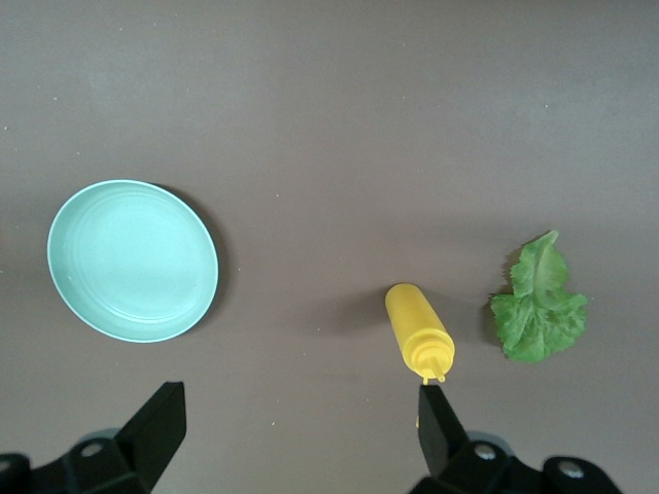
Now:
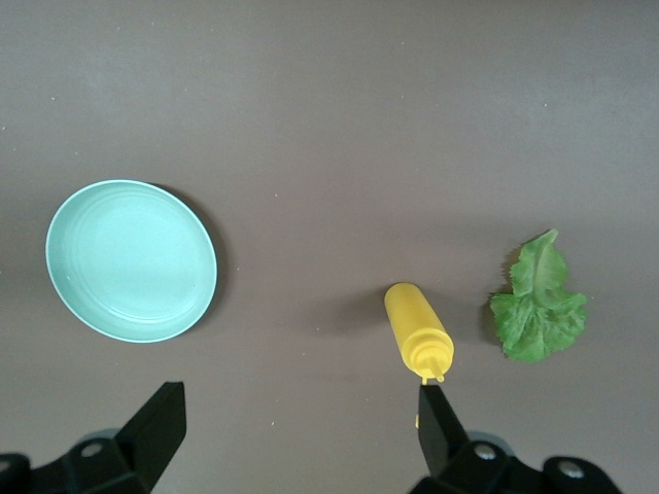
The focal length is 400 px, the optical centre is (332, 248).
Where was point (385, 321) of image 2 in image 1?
[386, 322]
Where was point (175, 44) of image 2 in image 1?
[177, 45]
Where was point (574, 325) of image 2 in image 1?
[574, 326]
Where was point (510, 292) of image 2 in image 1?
[510, 293]
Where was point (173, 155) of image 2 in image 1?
[175, 156]
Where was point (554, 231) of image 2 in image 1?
[554, 232]
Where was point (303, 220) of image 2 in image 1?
[304, 221]
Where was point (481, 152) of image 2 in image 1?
[482, 153]
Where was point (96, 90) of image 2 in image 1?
[98, 90]
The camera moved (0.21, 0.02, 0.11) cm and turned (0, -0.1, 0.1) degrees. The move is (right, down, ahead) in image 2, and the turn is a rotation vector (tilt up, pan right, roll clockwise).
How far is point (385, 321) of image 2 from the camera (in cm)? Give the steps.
In image 1: (386, 322)
Lens distortion: small
Corrected for the turn = (386, 322) rotated by (0, 0.1, -0.1) degrees = (387, 322)
Disparity in x = 387 − 385 = 2 px, too small to triangulate
Depth by eye ≈ 50.4 cm
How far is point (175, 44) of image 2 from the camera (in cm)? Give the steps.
In image 1: (177, 45)
Lens distortion: small
Corrected for the turn = (177, 45) rotated by (0, 0.1, -0.1) degrees = (177, 45)
Disparity in x = 177 − 175 = 2 px, too small to triangulate
Depth by eye ≈ 42.2 cm
